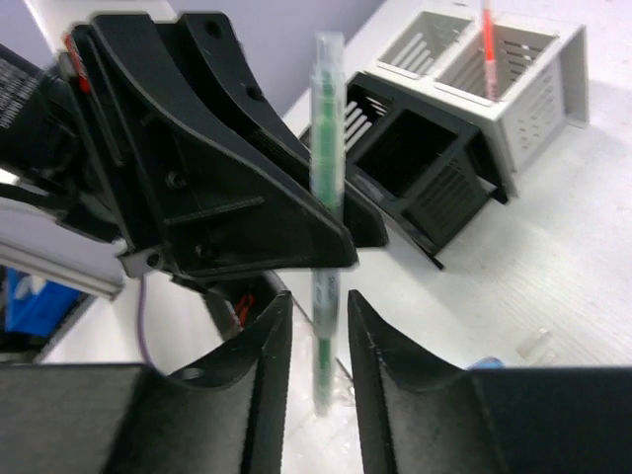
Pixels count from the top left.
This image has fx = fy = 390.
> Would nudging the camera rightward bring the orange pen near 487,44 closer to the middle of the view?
yes
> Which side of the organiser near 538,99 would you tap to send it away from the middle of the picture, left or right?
left
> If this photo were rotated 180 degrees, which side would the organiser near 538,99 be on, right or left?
left
